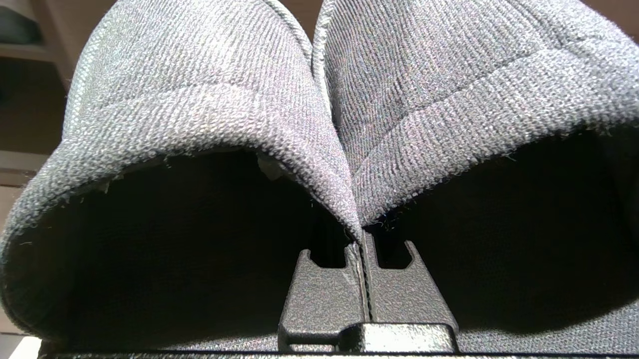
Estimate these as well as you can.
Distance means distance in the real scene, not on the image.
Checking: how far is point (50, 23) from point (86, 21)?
Looks like 7.9 cm.
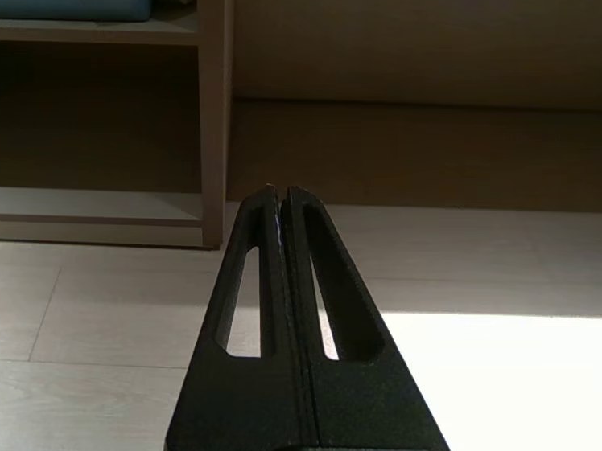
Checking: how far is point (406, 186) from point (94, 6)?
Looks like 72.9 cm.
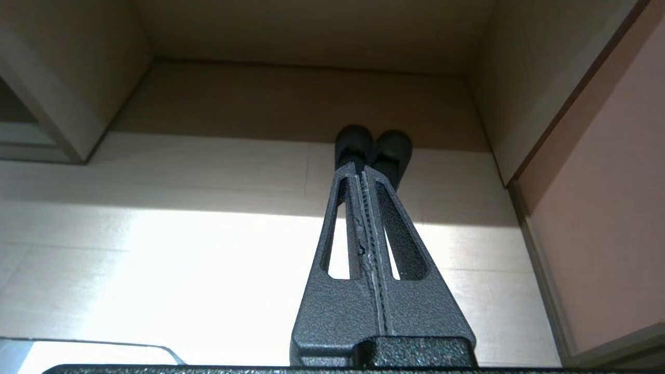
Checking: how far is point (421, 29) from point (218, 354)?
Looks like 107.9 cm.
